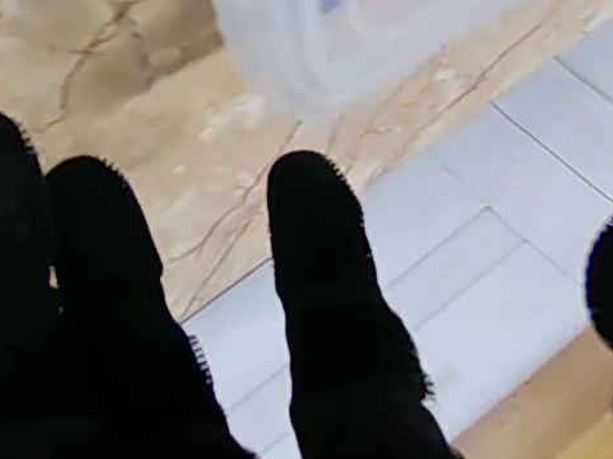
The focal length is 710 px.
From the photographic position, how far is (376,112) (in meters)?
0.334

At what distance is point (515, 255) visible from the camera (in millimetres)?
393

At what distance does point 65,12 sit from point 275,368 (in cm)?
23.5

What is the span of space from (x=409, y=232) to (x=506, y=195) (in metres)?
0.058

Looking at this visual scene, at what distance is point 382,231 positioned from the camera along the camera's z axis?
0.402 meters

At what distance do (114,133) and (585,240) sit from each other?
0.873 ft

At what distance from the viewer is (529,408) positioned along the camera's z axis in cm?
36.0

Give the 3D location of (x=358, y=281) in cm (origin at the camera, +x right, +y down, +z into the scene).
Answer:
(0.9, 0.9, 13.0)

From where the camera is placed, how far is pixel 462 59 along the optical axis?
1.138 feet

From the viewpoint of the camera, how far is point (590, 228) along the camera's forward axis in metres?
0.396

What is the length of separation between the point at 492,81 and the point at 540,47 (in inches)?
1.31

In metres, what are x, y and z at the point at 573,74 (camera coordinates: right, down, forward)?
(0.156, -0.094, 0.437)

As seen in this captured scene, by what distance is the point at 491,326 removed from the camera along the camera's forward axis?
0.378 metres

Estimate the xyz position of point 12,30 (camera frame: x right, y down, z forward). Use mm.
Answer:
(-79, -53, 177)

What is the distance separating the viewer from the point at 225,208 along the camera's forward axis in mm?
311

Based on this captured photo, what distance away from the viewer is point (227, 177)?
11.61 inches
